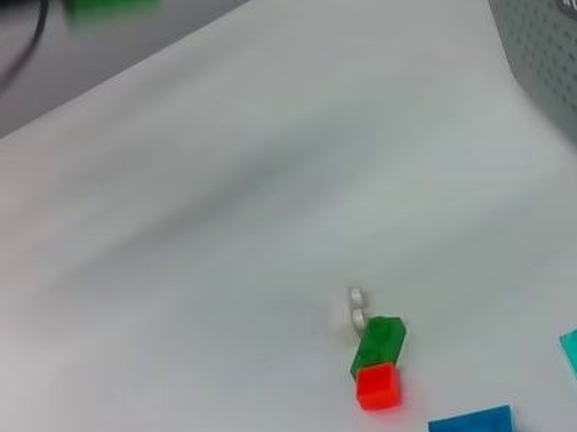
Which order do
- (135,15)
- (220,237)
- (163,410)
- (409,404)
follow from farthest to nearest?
(135,15) → (220,237) → (163,410) → (409,404)

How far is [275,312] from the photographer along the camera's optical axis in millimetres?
457

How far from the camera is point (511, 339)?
1.240ft

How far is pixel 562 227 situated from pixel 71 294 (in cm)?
29.2

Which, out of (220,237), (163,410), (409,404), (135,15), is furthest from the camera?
(135,15)

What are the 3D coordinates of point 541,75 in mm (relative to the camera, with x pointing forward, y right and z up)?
(447, 125, 69)

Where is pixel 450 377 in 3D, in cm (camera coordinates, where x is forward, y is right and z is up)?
(37.6, 6.8, -6.8)

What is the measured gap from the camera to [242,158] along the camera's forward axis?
594 mm

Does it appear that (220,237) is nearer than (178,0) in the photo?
Yes

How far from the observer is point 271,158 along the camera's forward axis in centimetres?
57.8

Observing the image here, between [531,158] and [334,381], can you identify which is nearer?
[334,381]

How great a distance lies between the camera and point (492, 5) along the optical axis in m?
0.482

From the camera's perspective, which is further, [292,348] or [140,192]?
[140,192]

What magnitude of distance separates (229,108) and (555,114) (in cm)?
26.6

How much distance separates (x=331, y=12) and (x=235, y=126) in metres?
0.143

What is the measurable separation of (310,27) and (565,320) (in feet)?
1.291

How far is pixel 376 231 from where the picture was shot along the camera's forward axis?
47.4cm

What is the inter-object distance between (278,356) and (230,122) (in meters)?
0.250

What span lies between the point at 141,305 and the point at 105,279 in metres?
0.046

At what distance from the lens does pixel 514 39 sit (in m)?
0.471

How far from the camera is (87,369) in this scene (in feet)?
1.595

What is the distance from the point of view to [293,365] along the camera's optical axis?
1.384ft

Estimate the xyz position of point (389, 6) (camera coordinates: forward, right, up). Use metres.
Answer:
(0.676, 0.075, 0.154)
